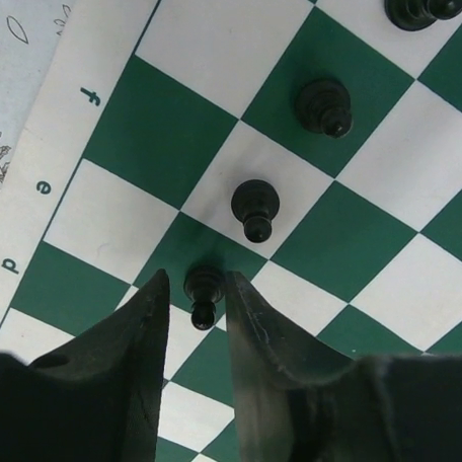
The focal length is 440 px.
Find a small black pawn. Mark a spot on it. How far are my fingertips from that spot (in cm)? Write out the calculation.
Where the fingertips would meet: at (198, 277), depth ≈ 14.9 cm
Small black pawn: at (254, 198), depth ≈ 13.9 cm
Forward = object depth − fingertip depth = 13.9 − 14.9 = -1.0 cm
Right of the fingertips ≈ 1.8 cm
Down from the fingertips ≈ -2.6 cm
Total distance = √(forward² + right² + down²) = √((-1.0)² + 1.8² + (-2.6)²) = 3.3 cm
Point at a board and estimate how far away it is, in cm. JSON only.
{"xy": [445, 246], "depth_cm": 15.2}
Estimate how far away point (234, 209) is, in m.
0.14
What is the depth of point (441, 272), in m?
0.16
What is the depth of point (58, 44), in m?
0.13
